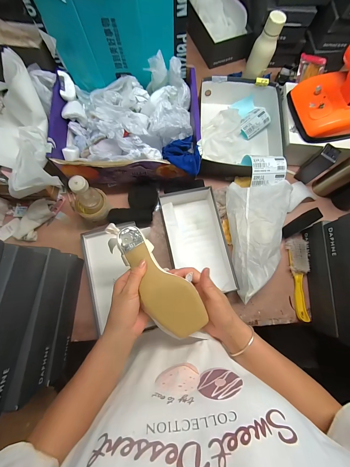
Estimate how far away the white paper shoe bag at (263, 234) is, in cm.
59.8
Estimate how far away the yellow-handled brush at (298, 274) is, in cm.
61.4
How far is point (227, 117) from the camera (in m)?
0.648
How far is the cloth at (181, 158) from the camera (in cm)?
56.2
